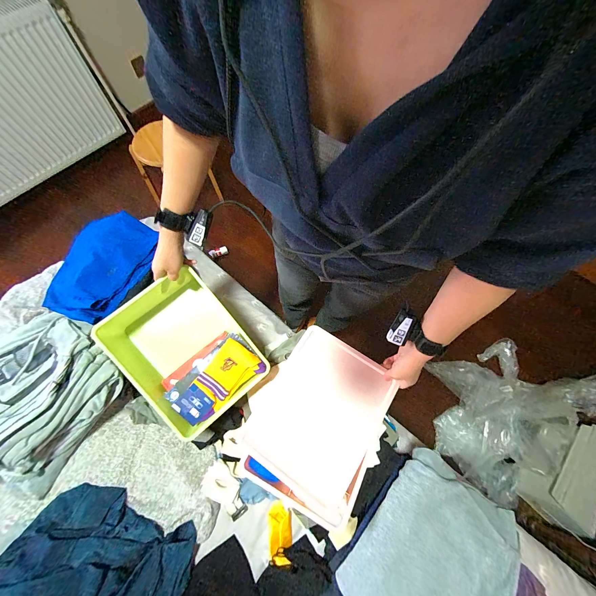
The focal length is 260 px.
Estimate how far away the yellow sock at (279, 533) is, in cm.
64.0
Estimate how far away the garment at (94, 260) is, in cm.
72.8
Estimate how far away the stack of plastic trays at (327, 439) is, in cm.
58.4
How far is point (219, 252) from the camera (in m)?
1.468
